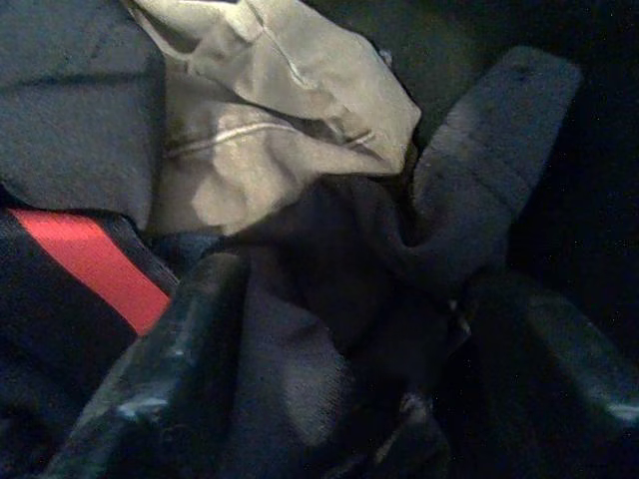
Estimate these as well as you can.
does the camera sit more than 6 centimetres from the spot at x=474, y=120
yes
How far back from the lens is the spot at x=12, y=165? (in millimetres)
84 millimetres
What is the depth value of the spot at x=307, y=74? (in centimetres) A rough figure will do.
12 centimetres
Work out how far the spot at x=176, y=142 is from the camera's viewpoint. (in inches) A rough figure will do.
4 inches
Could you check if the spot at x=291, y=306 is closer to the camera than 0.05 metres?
no
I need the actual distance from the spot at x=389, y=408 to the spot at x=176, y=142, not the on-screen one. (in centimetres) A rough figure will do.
9 centimetres
